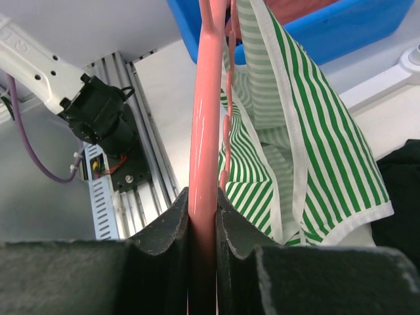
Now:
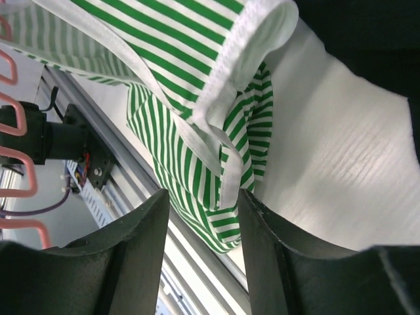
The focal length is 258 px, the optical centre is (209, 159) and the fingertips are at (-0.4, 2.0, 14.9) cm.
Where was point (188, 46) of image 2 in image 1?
[337, 198]
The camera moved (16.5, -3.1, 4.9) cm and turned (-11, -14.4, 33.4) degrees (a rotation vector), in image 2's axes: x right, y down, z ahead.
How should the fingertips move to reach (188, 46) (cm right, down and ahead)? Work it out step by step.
Match in image 1: (337, 198)
Lens distortion: small
Without the rotation = (337, 198) rotated by (11, 14.4, -33.4) degrees = (417, 40)
Disparity in x = 417 − 188 = 229 px
Pixels from centre = 417 − 209 = 208 px
Depth = (focal length × move right − pixels from centre × move ahead) / disparity = (258 × 16.5 − 208 × 4.9) / 229 = (4257 − 1019.2) / 229 = 3237.8 / 229 = 14.1 cm
Right of the camera = (x − centre x) × depth / focal length = (188 − 209) × 14.1 / 258 = -1.1 cm
Down from the camera = (y − centre y) × depth / focal length = (46 − 159) × 14.1 / 258 = -6.2 cm
Offset = (right, down, depth) − fingertips = (-1.1, -6.2, 14.1) − (-0.4, 2.0, 14.9) = (-0.7, -8.2, -0.8) cm
Would closing now pinch that exact spot? no
